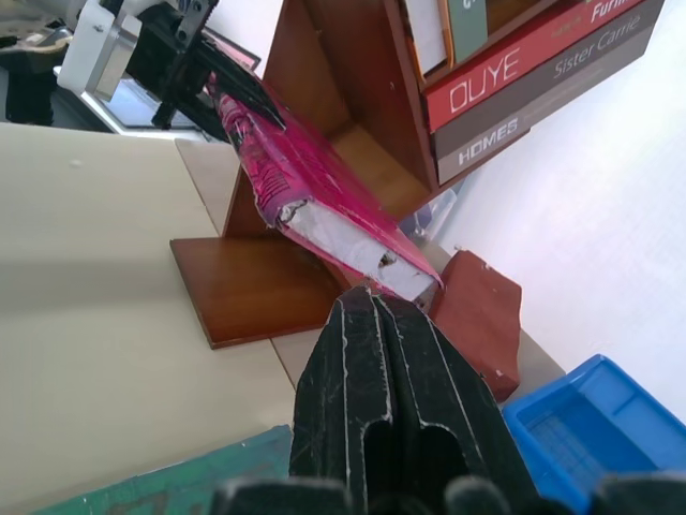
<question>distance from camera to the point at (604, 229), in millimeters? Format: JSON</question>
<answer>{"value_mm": 763}</answer>
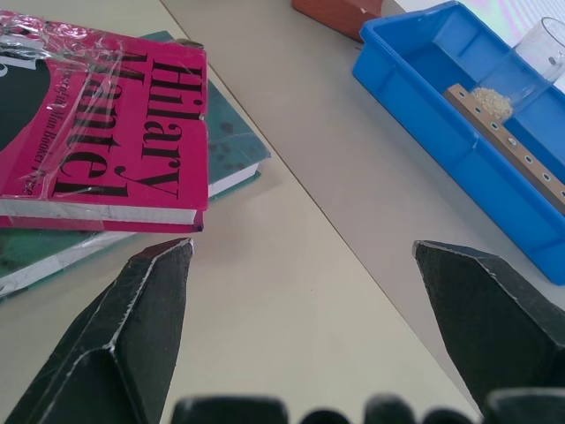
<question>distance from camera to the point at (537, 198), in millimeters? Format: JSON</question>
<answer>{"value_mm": 349}</answer>
